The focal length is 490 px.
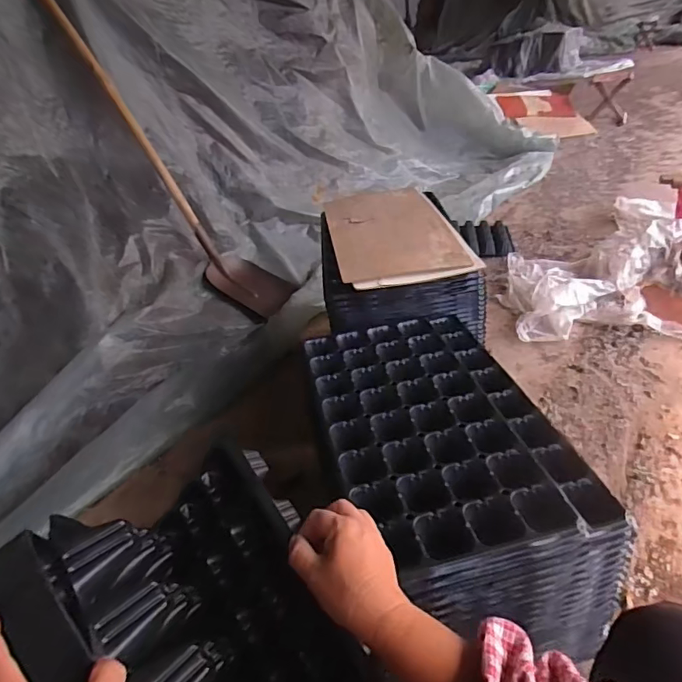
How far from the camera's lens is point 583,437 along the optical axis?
110.9 centimetres

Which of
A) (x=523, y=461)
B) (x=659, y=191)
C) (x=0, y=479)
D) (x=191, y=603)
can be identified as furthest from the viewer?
(x=659, y=191)

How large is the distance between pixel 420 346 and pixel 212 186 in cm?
145.0

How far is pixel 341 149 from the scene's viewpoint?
2399mm

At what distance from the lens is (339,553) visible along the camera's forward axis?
379mm

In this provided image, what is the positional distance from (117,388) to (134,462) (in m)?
0.219

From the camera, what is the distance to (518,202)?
7.963 feet

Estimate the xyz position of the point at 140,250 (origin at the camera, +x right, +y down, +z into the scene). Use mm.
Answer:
(-669, -304, 1637)

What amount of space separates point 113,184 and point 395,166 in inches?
55.88

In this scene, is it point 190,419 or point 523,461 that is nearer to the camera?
point 523,461

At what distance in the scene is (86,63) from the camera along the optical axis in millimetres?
1694

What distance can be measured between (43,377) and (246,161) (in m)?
1.235

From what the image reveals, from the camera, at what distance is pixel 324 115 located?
2.341 m

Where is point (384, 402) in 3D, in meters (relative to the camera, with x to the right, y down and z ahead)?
(0.066, 0.093, 0.749)

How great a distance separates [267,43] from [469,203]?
1221mm

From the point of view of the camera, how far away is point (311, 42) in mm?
2400

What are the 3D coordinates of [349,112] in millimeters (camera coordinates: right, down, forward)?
(41, -1150, 2435)

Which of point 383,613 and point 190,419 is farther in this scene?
point 190,419

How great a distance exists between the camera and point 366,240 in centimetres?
106.9

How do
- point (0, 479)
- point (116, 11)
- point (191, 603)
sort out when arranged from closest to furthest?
point (191, 603) < point (0, 479) < point (116, 11)

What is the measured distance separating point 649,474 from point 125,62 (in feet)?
6.871

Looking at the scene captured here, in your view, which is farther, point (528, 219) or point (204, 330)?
point (528, 219)

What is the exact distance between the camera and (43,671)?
0.343 metres
